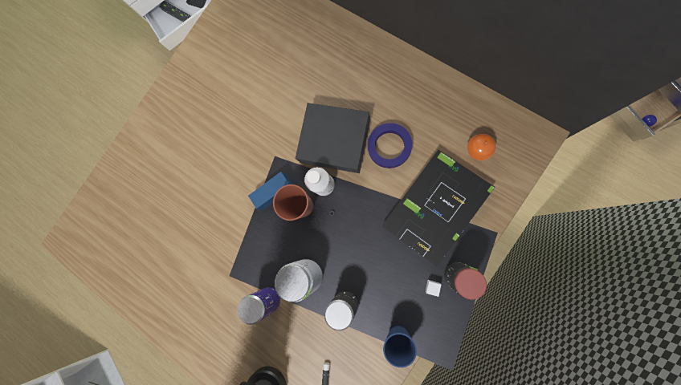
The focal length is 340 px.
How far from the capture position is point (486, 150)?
2.656ft

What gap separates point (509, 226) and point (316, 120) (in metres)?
1.30

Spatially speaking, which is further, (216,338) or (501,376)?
(501,376)

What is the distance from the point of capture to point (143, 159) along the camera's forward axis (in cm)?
100.3

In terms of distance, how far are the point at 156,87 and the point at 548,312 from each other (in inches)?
54.71

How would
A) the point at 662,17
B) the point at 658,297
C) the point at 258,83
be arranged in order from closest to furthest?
1. the point at 662,17
2. the point at 658,297
3. the point at 258,83

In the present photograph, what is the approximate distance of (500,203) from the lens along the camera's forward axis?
33.28 inches

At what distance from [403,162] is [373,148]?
86 millimetres

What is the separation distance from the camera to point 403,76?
0.92m

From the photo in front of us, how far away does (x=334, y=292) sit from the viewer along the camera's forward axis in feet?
2.88

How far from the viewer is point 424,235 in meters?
0.83

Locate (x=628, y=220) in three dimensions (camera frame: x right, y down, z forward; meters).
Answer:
(0.828, 0.082, 0.979)

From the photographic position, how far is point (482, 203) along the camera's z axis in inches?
32.39

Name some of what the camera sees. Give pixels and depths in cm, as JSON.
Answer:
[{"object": "box", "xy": [333, 137], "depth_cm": 86.7}, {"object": "jar", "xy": [465, 280], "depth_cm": 70.2}, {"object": "book", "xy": [438, 207], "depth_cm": 83.6}, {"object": "bottle", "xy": [320, 181], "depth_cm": 80.6}]

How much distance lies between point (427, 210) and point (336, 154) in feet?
0.88

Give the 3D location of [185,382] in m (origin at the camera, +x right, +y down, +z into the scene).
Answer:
(-0.848, 1.046, 1.868)

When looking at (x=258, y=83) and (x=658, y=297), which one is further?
(x=258, y=83)

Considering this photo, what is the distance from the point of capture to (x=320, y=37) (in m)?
0.97
